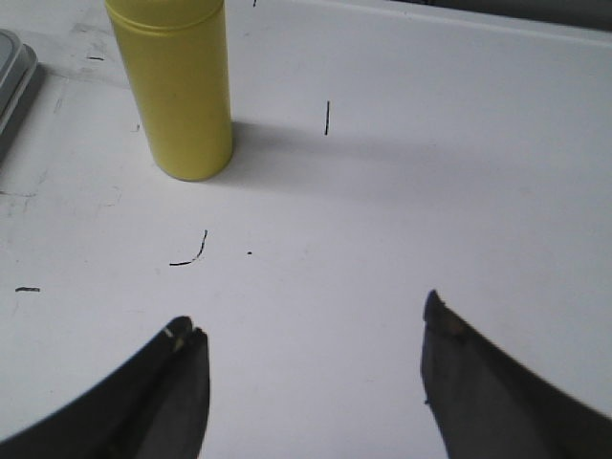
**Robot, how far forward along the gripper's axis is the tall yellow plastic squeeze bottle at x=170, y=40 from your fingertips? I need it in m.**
approximately 0.168 metres

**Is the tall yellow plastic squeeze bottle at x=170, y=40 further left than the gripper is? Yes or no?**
yes

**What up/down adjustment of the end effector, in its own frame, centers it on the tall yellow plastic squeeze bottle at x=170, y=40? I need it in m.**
0.071 metres up

